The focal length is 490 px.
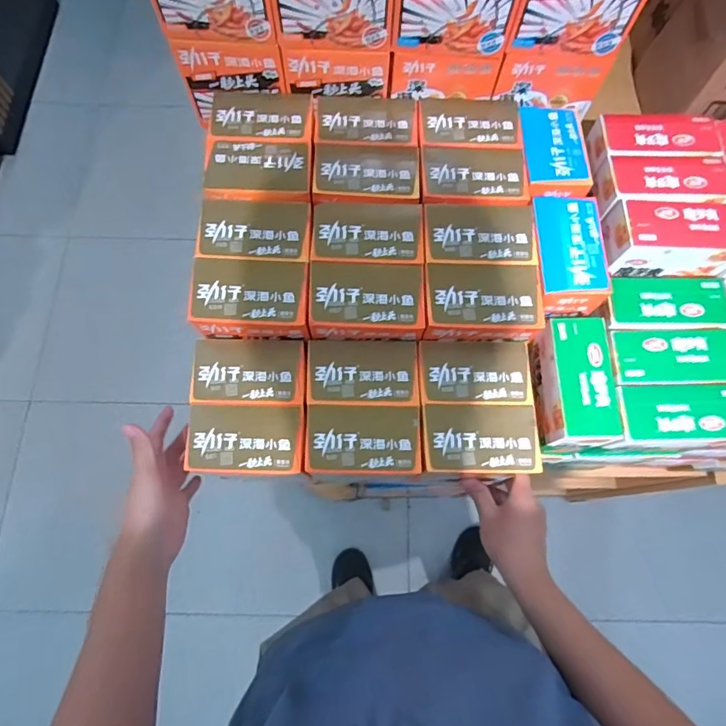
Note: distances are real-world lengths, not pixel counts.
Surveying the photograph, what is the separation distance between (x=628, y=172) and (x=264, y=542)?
1.271 metres

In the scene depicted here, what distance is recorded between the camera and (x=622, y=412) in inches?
20.46

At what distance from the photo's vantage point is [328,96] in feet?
1.932

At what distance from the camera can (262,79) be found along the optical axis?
57.4 centimetres

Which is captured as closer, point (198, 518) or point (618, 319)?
point (618, 319)

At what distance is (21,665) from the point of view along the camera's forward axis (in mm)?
1460

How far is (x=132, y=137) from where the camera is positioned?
88.50 inches

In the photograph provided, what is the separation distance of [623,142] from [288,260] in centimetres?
41.8

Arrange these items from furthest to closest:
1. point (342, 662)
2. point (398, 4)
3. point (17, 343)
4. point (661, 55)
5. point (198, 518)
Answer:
point (17, 343) → point (198, 518) → point (661, 55) → point (398, 4) → point (342, 662)

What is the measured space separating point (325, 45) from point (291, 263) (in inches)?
9.49

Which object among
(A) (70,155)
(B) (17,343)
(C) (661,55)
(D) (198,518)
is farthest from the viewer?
(A) (70,155)

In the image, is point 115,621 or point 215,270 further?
point 215,270

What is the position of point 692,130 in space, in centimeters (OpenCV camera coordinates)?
(39.6, -27.9, 58.8)

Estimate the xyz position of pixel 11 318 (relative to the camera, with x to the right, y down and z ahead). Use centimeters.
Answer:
(-120.0, -15.2, 167.2)

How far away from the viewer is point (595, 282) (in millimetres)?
509

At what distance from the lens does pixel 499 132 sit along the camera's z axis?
574 mm

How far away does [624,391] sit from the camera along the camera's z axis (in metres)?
0.529

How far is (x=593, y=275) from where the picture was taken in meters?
0.510

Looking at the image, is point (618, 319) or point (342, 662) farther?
point (618, 319)

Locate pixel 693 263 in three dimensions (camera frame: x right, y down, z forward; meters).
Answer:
(0.375, -0.113, 0.555)

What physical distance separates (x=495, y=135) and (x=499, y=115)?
52mm

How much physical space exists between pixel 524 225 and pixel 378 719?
467 millimetres

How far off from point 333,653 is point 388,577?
104.8 centimetres
